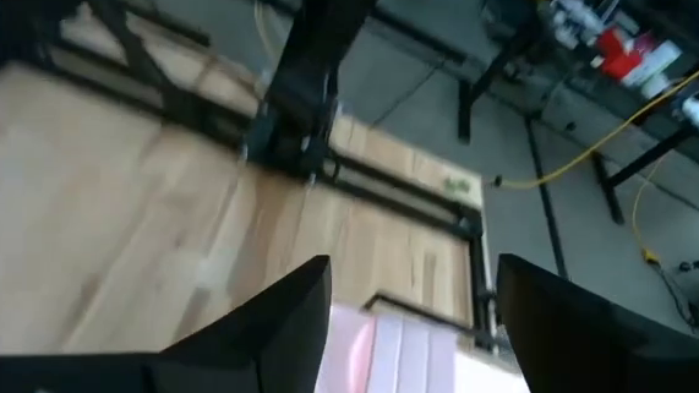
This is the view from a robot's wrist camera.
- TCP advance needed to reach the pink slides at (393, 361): 0.176m
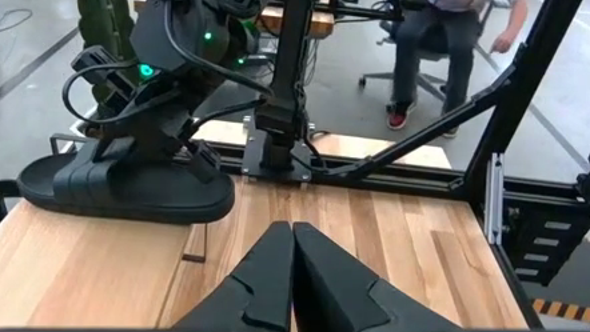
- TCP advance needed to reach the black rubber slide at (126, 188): 0.365m
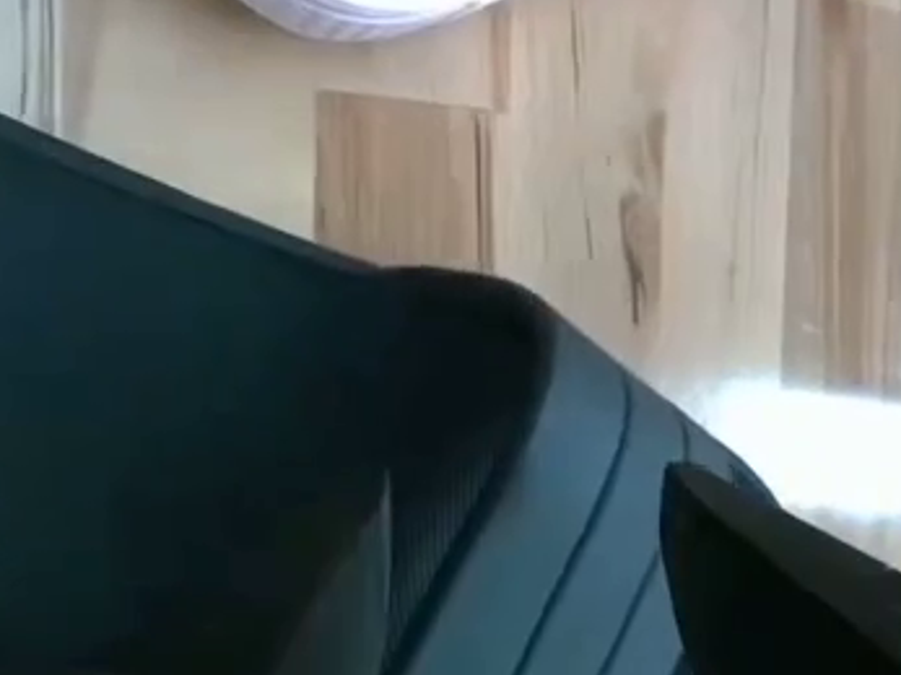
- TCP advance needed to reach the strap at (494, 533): 0.015m
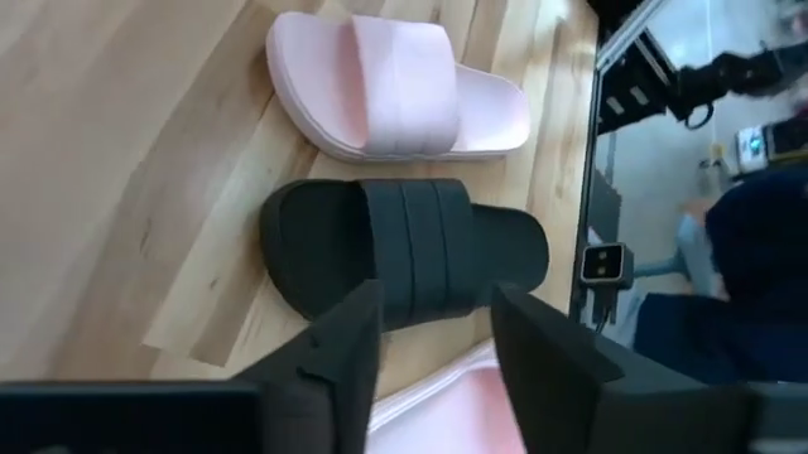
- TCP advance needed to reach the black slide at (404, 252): 0.141m
